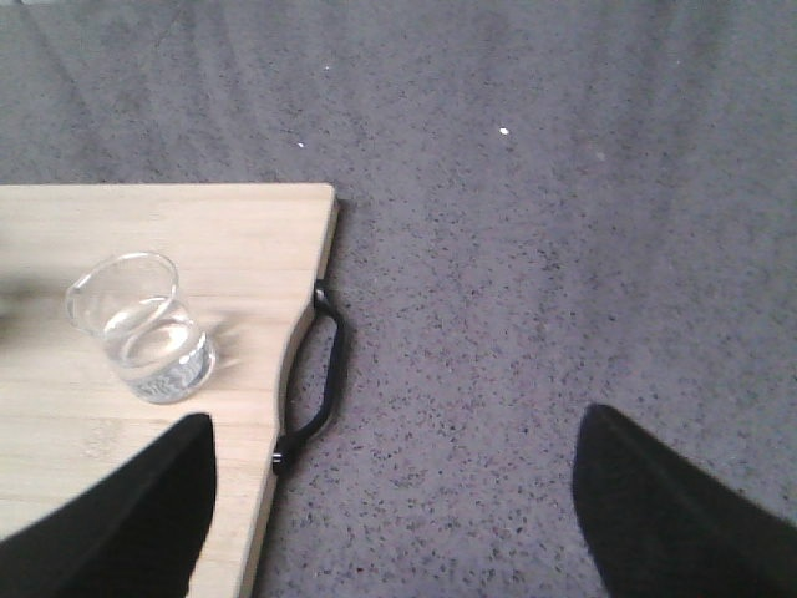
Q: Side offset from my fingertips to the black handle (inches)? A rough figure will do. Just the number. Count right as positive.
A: -2
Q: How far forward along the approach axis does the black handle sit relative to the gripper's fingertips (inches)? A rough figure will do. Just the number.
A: 6
